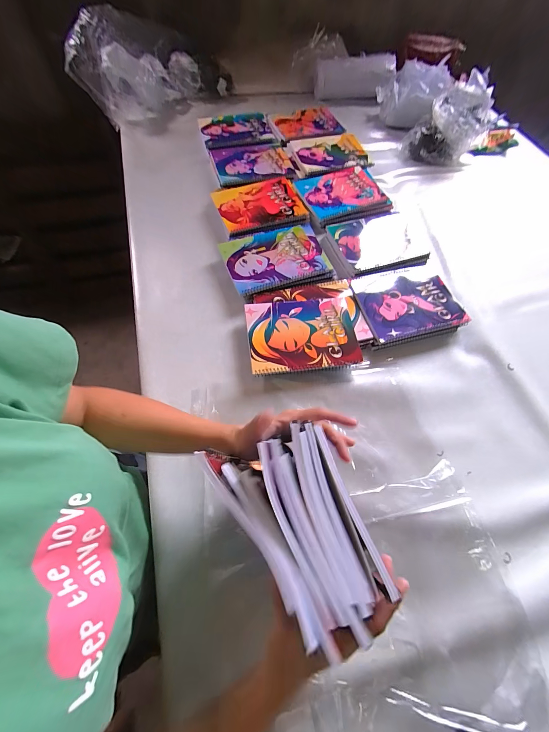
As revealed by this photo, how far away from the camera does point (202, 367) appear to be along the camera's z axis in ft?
1.68

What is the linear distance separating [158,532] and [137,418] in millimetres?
180

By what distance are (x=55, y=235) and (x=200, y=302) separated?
1157 mm

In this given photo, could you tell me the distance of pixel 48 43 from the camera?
88.6 centimetres

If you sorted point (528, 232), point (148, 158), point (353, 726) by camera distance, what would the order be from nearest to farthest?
1. point (353, 726)
2. point (148, 158)
3. point (528, 232)

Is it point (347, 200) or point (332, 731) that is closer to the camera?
point (332, 731)

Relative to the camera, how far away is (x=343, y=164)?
748mm

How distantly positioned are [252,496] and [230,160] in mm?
804

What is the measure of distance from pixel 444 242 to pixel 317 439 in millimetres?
838

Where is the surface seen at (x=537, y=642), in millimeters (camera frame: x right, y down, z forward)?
(331, 348, 364)

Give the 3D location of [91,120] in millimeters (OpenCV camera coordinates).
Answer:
(-659, -886, 1025)

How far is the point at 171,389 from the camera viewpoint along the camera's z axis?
49.1 centimetres

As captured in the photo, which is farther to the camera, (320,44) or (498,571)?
(320,44)

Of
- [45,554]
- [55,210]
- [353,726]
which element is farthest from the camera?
[55,210]

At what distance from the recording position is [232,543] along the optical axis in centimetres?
39.5

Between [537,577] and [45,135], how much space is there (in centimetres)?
179.0

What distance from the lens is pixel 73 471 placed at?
214 millimetres

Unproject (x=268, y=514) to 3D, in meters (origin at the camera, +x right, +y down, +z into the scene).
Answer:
(-0.006, 0.127, 0.244)

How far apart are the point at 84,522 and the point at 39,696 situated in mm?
85

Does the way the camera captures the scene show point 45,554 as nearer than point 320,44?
Yes

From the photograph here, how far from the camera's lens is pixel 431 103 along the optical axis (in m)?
0.79

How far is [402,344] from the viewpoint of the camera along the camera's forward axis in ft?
1.85

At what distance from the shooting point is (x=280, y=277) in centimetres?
58.0
